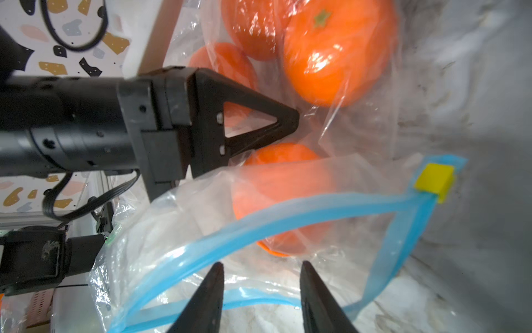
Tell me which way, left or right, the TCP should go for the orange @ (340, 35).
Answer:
That's right.
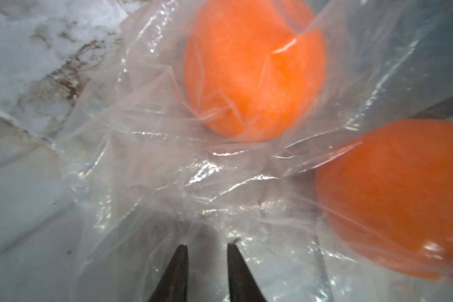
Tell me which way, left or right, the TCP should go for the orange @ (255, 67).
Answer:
That's right.
